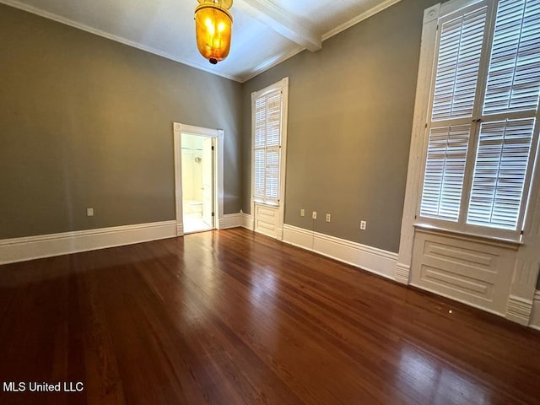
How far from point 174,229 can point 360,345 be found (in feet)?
12.5

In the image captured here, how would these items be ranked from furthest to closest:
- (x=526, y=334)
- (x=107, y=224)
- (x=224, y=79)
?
(x=224, y=79) > (x=107, y=224) > (x=526, y=334)

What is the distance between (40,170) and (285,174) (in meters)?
3.72

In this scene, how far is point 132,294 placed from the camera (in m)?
2.33

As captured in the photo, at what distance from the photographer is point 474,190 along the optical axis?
7.16ft

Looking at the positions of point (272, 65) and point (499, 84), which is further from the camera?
point (272, 65)

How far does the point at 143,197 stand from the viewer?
3.99m

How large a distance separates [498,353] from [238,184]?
15.4 ft

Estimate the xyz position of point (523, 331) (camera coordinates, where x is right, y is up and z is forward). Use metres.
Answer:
(2.24, -1.14, 1.92)

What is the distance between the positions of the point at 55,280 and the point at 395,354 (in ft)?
11.9

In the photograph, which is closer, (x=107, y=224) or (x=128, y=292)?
(x=128, y=292)

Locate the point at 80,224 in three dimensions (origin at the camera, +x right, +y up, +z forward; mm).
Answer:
(-3020, -356, 3457)

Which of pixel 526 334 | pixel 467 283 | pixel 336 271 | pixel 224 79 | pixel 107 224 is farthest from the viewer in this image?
pixel 224 79

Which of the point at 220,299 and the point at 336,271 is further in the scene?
the point at 336,271

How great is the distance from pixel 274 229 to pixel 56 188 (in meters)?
3.59

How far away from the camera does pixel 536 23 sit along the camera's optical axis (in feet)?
5.99

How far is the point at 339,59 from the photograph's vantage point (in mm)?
3166

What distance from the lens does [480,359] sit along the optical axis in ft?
5.26

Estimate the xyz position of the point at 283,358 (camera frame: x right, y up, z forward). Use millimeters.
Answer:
(100, -1119, 1559)

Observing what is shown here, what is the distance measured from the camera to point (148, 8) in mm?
2846

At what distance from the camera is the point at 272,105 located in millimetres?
4289

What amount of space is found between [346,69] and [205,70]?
2.87m

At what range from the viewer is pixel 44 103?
3.06 m
